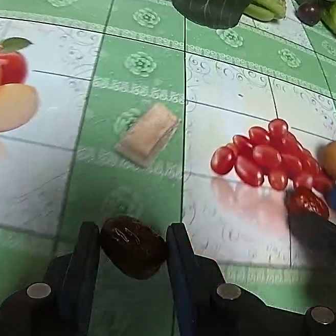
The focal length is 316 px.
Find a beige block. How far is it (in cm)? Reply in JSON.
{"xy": [148, 134], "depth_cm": 14.9}
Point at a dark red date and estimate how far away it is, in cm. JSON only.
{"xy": [134, 254], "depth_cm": 11.3}
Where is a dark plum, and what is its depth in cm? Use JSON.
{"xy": [309, 12], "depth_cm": 27.2}
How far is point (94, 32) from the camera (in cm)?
20.8
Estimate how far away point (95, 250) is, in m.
0.107
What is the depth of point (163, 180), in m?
0.165
